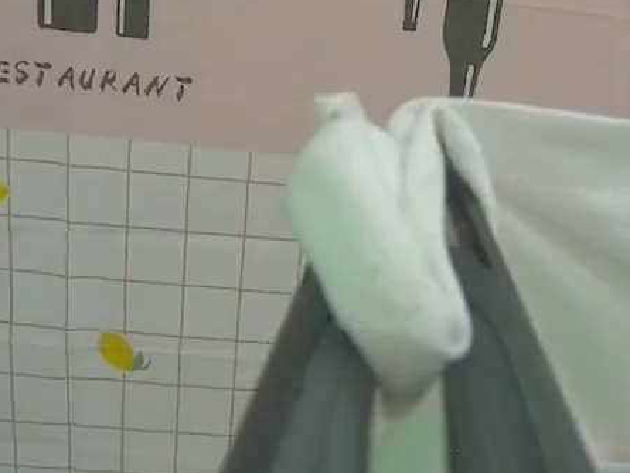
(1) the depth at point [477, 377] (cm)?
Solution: It's 7.2 centimetres away.
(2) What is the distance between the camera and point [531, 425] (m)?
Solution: Roughly 0.066 metres.
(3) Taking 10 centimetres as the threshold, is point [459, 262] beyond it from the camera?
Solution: no
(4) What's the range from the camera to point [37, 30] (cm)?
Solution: That's 55.2 centimetres.
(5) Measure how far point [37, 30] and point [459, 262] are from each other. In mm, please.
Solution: Close to 552 millimetres.
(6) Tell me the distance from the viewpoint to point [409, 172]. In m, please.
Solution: I'd say 0.086 metres.
